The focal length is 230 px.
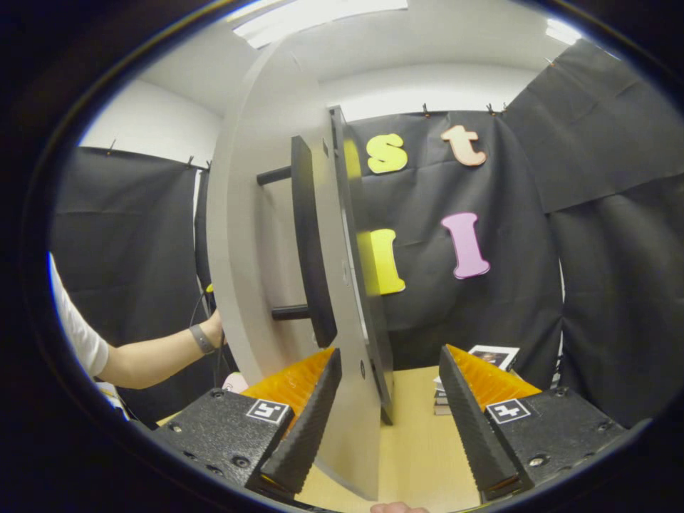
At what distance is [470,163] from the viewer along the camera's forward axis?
29.03 inches

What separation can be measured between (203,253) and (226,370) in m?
0.653

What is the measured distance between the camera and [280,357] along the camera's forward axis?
11.5cm

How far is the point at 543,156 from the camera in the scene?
0.545 meters

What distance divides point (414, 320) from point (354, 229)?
1.721 feet

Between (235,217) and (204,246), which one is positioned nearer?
(235,217)

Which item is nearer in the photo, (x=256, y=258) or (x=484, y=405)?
(x=484, y=405)

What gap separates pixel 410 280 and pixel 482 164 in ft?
1.997

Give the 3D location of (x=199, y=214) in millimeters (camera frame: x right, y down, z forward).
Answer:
(-785, -255, 1050)

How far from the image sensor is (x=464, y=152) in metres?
0.749

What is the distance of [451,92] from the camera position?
826mm

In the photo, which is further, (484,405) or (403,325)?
(403,325)

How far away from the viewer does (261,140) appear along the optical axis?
13.1cm

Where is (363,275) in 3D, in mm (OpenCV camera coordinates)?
(39, 39, 410)

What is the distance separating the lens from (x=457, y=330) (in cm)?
71.4

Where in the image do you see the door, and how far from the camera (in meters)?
(266,235), 0.132 meters

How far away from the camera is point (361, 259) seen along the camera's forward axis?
417mm

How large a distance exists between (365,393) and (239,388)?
1.846 feet
